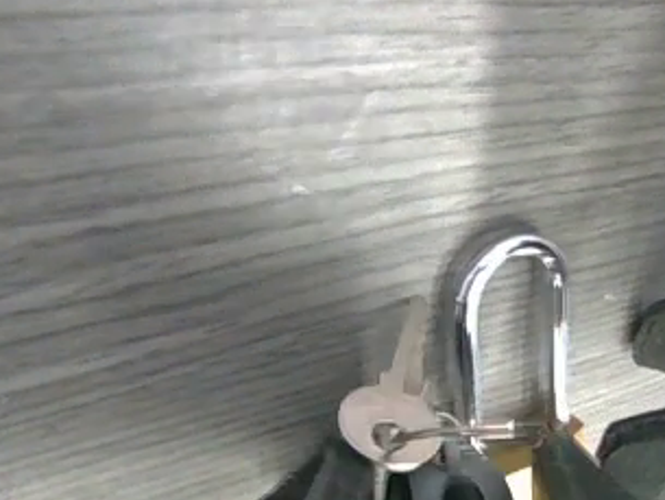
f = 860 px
Point (x=121, y=132) closer than point (x=620, y=407)?
[1] No [2] Yes
=> 2
Measure point (x=295, y=1) to point (x=166, y=472), straight line.
[1] 7.3 cm [2] 10.7 cm
=> 1
How much more remote from the camera is point (x=557, y=359) than point (x=267, y=217)?
[1] 2.8 cm [2] 4.1 cm [3] 5.8 cm
=> 2
farther from camera: point (x=166, y=472) or point (x=295, y=1)?
[1] point (x=295, y=1) [2] point (x=166, y=472)
=> 2
what's the real distance point (x=620, y=407) to point (x=121, y=132)
[1] 22.0 cm [2] 7.7 cm [3] 13.0 cm [4] 37.3 cm
=> 3
